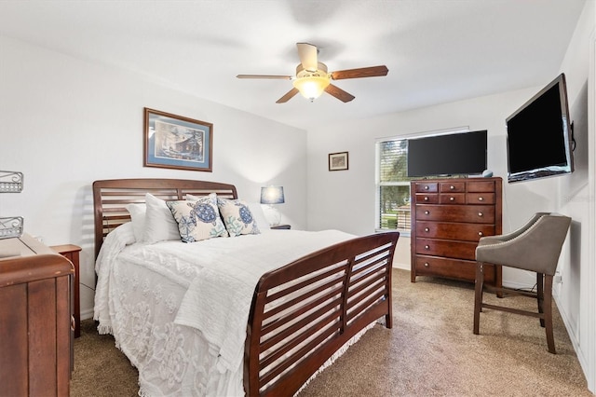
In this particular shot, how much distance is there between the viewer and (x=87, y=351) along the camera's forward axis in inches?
83.5

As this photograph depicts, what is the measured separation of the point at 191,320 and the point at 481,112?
405cm

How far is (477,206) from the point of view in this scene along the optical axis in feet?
10.8

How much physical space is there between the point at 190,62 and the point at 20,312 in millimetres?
2644

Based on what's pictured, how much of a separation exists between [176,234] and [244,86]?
5.94 feet

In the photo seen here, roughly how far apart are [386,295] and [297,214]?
115 inches

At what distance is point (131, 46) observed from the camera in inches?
95.0

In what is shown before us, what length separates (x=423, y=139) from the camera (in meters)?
3.86

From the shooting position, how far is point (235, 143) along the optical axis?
410cm

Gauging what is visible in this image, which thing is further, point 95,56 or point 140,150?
point 140,150

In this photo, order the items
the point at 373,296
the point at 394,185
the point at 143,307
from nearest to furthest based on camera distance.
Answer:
1. the point at 143,307
2. the point at 373,296
3. the point at 394,185

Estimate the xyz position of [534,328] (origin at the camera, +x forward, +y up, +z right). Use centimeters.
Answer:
(242, -110, 200)

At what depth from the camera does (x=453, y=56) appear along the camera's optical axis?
8.49ft

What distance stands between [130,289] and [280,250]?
1.16m

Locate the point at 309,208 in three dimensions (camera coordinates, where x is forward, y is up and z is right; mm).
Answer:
(5410, -185, 220)

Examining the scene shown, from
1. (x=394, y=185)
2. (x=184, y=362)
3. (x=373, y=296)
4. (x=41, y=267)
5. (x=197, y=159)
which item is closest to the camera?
(x=41, y=267)

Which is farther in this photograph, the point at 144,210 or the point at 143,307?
the point at 144,210

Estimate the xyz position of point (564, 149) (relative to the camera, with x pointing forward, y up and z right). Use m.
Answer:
(1.83, 0.31, 1.71)

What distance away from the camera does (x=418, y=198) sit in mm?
3699

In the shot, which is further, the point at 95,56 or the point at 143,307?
the point at 95,56

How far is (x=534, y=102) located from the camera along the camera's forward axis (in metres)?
2.21

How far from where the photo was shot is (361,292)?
6.98 feet

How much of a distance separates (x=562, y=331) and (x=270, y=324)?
258cm
